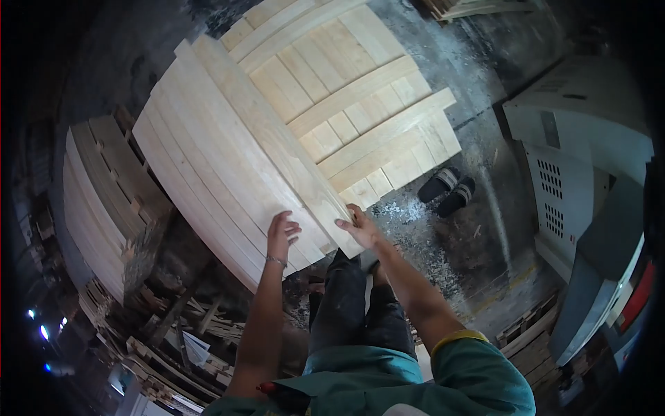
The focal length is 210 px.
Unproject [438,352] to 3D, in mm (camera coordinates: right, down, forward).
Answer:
(149, 205, 232)

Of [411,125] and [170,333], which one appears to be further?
[170,333]

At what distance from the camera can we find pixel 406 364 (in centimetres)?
41.2

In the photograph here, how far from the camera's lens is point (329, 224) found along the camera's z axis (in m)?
0.549

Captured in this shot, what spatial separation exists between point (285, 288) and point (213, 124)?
1134 millimetres

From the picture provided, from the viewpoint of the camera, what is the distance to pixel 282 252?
1.505 ft

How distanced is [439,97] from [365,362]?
2.515 feet

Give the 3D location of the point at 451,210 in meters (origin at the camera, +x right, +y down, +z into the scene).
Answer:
(0.637, -0.006, 1.053)

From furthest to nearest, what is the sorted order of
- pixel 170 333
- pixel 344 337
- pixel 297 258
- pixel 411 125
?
pixel 170 333 → pixel 297 258 → pixel 411 125 → pixel 344 337

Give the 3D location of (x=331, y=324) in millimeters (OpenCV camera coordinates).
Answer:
(-11, 308, 522)

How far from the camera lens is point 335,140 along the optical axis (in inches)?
24.87

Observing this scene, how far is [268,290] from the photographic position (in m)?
0.390

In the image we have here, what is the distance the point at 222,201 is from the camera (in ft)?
1.927

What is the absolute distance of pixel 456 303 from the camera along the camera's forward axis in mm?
1319

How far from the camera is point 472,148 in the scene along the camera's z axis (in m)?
0.911

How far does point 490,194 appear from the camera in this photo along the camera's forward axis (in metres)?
1.001

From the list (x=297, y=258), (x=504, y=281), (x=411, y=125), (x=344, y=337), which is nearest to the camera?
(x=344, y=337)

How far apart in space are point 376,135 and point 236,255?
0.594 meters

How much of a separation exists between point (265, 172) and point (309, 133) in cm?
18.8

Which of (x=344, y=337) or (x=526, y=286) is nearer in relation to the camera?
(x=344, y=337)

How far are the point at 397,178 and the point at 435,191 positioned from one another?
461 millimetres

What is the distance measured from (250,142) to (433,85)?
86.1cm
